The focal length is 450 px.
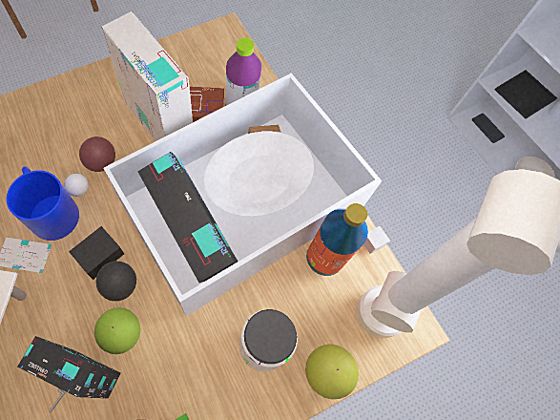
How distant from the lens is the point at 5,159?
83.4 cm

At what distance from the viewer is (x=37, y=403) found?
26.86 inches

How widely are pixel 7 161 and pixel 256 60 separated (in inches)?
20.49

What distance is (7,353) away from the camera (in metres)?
0.703

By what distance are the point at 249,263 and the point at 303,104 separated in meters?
0.323

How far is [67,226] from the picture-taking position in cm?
77.1

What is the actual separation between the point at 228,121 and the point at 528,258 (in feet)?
1.838

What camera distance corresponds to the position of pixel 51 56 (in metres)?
2.064

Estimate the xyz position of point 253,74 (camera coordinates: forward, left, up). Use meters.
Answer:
(0.817, 0.050, 0.244)

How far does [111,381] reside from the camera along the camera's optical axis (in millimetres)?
675

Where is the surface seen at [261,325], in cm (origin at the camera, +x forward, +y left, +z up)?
(65.3, 2.7, -16.4)

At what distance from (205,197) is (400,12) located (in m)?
1.985

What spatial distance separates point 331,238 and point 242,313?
0.705ft

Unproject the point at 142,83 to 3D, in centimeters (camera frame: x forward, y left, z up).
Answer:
(70.8, 22.2, 20.4)

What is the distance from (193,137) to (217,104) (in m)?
0.134

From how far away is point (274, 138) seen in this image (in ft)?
2.665

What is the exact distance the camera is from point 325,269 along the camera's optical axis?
2.589 ft

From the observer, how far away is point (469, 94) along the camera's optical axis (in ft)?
6.609
